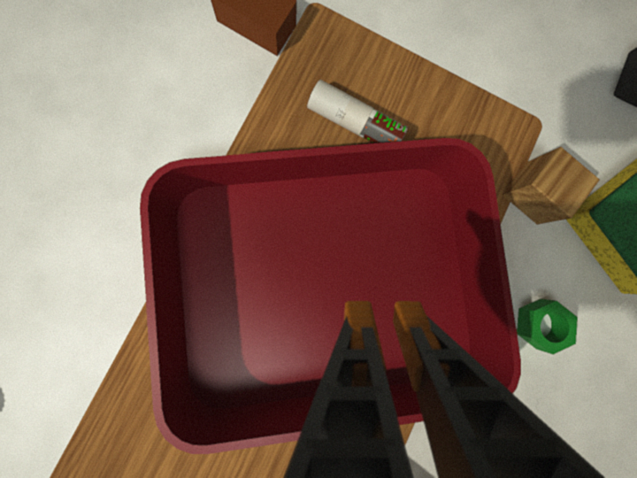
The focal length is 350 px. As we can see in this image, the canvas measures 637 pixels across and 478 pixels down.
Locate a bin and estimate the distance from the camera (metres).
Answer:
(293, 269), 0.245 metres

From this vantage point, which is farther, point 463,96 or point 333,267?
point 463,96

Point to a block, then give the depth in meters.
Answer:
(551, 187), 0.232 meters

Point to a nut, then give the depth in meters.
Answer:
(558, 329), 0.252 meters

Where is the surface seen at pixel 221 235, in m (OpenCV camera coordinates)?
(-0.067, -0.002, 0.243)

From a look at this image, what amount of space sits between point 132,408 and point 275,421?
0.102 metres

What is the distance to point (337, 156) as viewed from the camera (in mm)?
208

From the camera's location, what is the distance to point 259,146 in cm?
25.4

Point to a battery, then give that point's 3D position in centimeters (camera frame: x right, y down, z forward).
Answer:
[355, 114], at (2.5, -8.5, 24.1)

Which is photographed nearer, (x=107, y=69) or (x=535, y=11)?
(x=107, y=69)

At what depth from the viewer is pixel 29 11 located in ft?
0.823

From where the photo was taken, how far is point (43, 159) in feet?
0.795

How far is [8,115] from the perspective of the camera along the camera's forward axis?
0.243m

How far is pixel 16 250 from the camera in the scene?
0.236 m

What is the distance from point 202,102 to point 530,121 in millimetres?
249

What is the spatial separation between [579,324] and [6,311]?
0.401 m

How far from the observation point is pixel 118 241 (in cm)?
24.2

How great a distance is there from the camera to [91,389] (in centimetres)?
23.2

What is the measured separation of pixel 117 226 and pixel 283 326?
0.439 ft

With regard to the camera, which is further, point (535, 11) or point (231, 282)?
point (535, 11)

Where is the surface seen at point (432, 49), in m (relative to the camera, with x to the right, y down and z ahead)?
(0.088, -0.147, 0.272)
